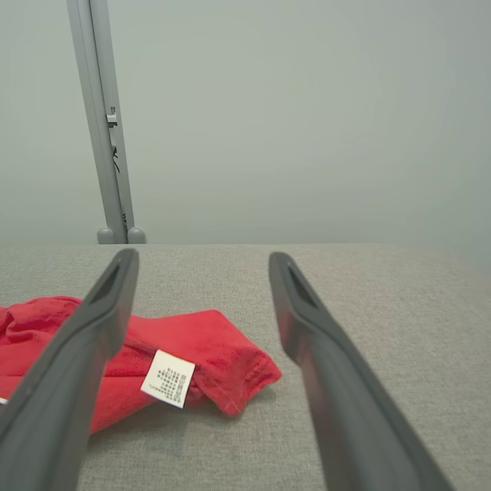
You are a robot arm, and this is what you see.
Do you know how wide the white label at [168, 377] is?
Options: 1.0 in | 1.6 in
1.0 in

